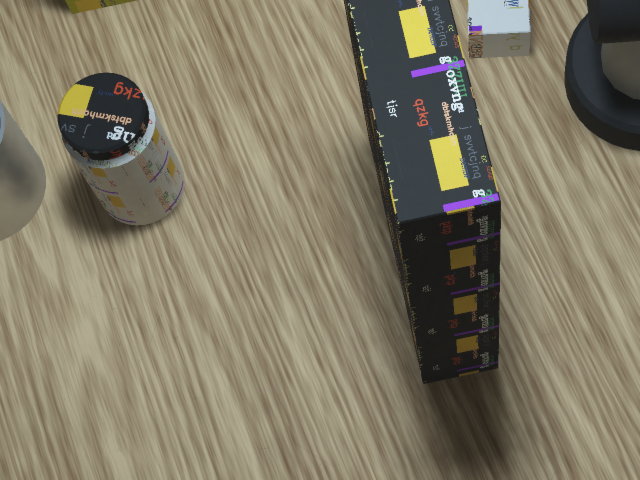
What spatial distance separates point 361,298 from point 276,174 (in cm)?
11.7

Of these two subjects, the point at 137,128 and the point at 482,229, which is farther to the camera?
the point at 137,128

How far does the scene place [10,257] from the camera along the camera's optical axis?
1.054 m

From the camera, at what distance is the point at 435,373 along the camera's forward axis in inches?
37.99

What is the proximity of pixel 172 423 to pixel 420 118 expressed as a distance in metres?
0.355

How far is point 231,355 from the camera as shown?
3.303ft

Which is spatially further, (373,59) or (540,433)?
(540,433)

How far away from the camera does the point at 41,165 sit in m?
1.069

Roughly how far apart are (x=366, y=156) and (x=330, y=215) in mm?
53

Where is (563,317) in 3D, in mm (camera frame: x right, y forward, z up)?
(168, 990, -54)

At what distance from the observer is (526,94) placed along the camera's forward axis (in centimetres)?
105.7

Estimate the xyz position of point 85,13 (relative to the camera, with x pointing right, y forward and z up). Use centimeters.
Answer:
(-18.4, 112.5, 17.8)

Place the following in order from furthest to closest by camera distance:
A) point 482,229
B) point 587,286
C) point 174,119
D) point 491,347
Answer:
point 174,119
point 587,286
point 491,347
point 482,229

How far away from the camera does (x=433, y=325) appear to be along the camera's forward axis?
2.859 feet

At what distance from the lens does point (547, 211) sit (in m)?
1.021

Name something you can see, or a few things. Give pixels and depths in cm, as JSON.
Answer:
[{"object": "jar", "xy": [121, 148], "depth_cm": 93.9}]

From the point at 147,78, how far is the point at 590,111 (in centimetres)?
33.6

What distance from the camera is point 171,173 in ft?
3.331
